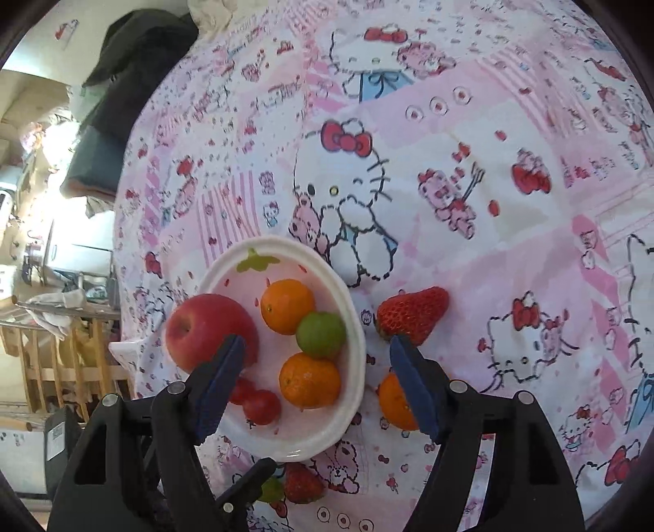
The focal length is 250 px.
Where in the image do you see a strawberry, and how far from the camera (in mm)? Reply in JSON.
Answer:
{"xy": [413, 313], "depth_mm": 134}

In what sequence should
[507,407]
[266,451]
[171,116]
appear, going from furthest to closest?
[171,116] > [266,451] > [507,407]

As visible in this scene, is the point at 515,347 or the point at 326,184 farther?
the point at 326,184

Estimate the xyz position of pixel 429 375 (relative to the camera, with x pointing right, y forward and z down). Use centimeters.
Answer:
(4.1, 8.0, 3.7)

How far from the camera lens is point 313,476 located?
16.3cm

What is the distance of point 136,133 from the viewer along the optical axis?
1.171 ft

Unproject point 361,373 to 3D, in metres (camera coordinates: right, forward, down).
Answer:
(0.028, 0.149, 0.064)

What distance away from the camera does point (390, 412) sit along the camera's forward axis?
0.421 ft

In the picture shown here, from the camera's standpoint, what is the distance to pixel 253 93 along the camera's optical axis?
0.27 metres

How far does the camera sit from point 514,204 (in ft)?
0.38

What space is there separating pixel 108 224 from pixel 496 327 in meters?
2.94

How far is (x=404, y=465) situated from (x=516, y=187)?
20.4cm

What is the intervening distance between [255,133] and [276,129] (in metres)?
0.03

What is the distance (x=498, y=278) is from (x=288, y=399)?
0.529 feet

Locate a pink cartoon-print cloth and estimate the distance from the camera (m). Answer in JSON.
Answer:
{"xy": [511, 246], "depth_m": 0.118}

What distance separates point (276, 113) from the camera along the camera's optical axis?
23.7 cm

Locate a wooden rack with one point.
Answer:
(61, 368)

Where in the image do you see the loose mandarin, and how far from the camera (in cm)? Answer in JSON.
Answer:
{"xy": [393, 403], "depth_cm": 12.7}

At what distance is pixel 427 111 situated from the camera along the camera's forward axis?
0.486ft

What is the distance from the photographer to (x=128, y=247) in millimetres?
344
